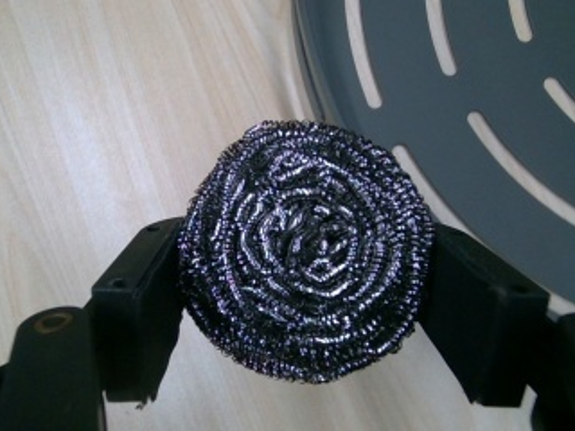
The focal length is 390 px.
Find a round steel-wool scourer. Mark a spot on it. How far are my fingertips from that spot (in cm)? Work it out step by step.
Where the fingertips would meet: at (290, 245), depth: about 11.2 cm
Round steel-wool scourer: at (306, 237), depth: about 7.4 cm
Ahead = object depth - fingertip depth = 7.4 - 11.2 = -3.8 cm
Right of the fingertips: about 0.0 cm
Down from the fingertips: about -0.4 cm
Total distance = sqrt(ahead^2 + right^2 + down^2) = sqrt((-3.8)^2 + 0.0^2 + (-0.4)^2) = 3.8 cm
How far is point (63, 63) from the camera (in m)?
0.20
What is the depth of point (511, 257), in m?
0.18
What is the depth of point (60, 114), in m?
0.20
